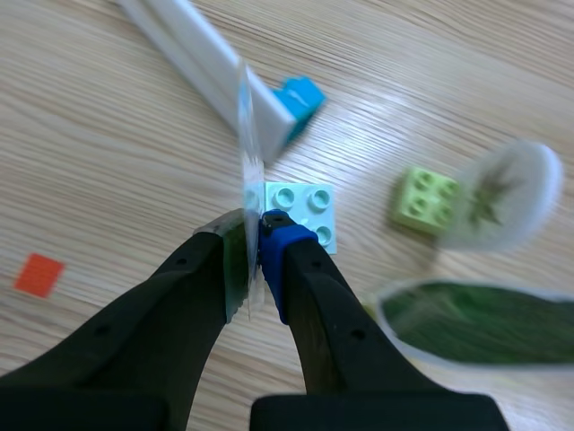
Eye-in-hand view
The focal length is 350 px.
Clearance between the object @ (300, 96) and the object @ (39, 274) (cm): 14 centimeters
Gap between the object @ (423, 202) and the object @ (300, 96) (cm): 7 centimeters
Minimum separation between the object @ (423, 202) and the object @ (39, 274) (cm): 19 centimeters
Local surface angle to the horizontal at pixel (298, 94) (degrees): 5 degrees
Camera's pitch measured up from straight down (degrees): 13 degrees
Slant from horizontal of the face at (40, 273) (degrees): 0 degrees
